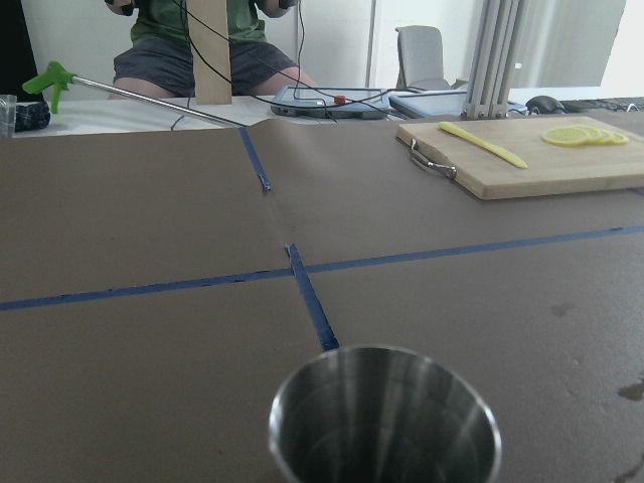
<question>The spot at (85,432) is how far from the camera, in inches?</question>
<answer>About 9.0 in.</answer>
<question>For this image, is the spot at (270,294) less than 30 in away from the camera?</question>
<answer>Yes.</answer>
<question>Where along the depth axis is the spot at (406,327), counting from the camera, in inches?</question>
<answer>About 12.0 in.</answer>
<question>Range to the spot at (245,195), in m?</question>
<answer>About 0.480 m.</answer>
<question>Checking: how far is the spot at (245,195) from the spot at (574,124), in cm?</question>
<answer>About 52.8 cm.</answer>
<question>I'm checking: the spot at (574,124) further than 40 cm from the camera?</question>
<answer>Yes.</answer>
